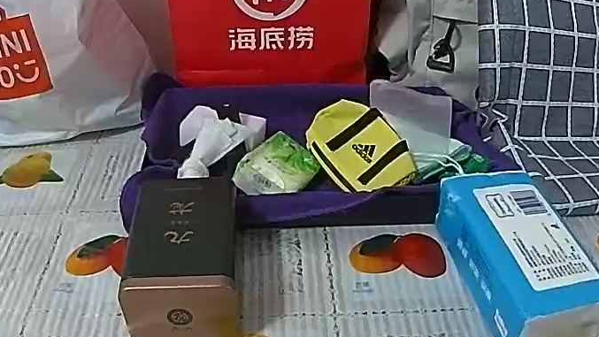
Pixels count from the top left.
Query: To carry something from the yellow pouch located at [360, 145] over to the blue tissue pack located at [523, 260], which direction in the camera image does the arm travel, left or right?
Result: right
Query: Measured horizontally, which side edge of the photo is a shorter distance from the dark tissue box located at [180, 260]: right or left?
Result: left
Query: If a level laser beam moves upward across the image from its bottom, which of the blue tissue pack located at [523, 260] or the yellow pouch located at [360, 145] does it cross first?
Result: the blue tissue pack
